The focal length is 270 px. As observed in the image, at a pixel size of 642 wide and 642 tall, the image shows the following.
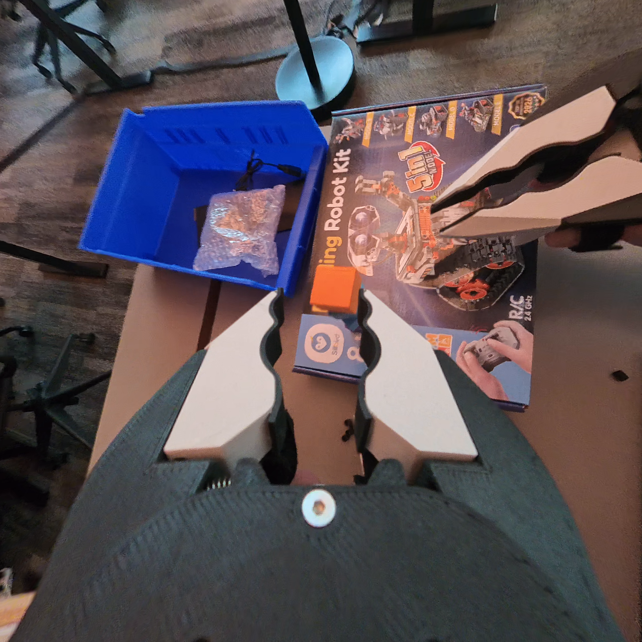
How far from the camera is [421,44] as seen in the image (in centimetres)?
117.2

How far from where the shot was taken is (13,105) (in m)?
2.068

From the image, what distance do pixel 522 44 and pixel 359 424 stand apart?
166.6 centimetres

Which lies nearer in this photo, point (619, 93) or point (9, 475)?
point (619, 93)

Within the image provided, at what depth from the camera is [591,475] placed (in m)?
0.257

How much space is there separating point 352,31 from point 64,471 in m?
2.605

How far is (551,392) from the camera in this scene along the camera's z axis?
27.6cm

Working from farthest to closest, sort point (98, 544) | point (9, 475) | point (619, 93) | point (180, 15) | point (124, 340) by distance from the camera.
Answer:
point (180, 15)
point (9, 475)
point (124, 340)
point (619, 93)
point (98, 544)

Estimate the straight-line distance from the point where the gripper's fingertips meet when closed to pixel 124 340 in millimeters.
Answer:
447

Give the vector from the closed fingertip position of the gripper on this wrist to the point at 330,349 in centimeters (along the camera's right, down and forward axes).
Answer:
(1.1, 4.6, 14.0)

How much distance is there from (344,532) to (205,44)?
2320 millimetres

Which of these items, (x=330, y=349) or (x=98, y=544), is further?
(x=330, y=349)

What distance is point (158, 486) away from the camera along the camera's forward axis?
0.184 feet

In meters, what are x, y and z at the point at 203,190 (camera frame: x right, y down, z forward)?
(-0.196, -0.217, 0.449)

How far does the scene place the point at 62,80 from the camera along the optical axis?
5.870ft

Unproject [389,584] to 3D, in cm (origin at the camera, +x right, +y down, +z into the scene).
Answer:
(1.0, 4.0, 4.1)

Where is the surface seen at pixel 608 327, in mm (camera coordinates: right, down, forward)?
(290, 7, 272)

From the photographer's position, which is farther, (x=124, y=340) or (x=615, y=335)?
(x=124, y=340)

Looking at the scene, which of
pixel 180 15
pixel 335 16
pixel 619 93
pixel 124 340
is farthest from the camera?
pixel 180 15

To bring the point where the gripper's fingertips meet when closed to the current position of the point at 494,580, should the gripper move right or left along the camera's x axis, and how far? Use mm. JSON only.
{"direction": "right", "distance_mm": 26}

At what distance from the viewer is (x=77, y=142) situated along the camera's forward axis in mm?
1774

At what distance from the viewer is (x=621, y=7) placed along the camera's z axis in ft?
3.183

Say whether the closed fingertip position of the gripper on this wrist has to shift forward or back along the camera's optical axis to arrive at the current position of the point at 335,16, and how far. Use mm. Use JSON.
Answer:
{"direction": "forward", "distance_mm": 1163}

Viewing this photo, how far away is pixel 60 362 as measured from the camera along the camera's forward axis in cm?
131.7

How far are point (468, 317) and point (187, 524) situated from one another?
0.268 metres

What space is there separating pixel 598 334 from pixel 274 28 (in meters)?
2.011

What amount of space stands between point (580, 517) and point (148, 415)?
38.0 cm
